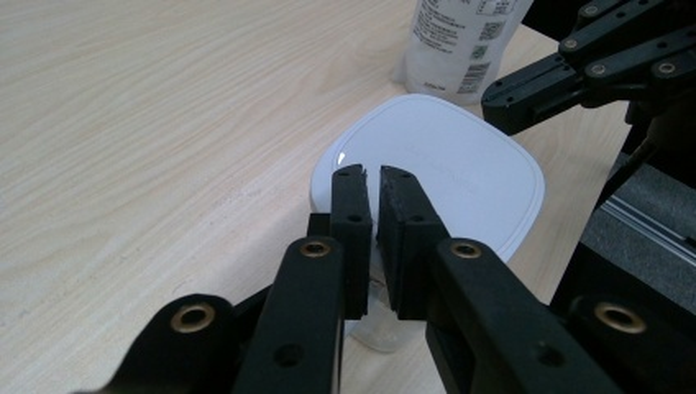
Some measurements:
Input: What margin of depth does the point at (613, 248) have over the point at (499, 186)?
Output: 36.2 in.
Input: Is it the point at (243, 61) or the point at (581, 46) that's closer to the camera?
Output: The point at (581, 46).
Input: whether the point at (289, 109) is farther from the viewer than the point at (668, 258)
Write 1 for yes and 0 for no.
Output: 0
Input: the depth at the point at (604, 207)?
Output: 44.8 in.
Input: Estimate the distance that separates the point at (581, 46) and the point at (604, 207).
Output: 48.1 in.
